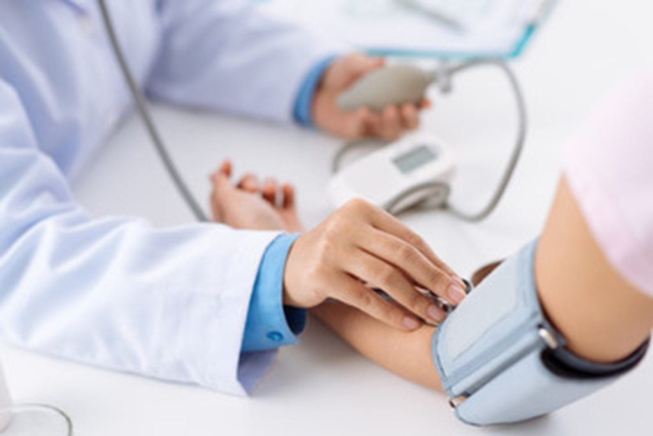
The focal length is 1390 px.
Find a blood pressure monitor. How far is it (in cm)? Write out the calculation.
Position in the image: (398, 174)
Endpoints: (328, 191), (454, 161)
Apparent size = √((454 − 328)² + (191 − 161)²) = 130 px
Actual size ≈ 11.8 cm
Distance from the camera = focal length × actual size / apparent size = 1390 × 11.8 / 130 = 126.2 cm
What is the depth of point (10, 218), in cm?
109.4
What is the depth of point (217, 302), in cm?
106.0
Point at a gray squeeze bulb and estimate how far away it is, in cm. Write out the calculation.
Position in the image: (387, 88)
Endpoints: (337, 101), (435, 76)
Apparent size = √((435 − 337)² + (101 − 76)²) = 101 px
Actual size ≈ 10.1 cm
Distance from the camera = focal length × actual size / apparent size = 1390 × 10.1 / 101 = 139.0 cm
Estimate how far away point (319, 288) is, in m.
1.03
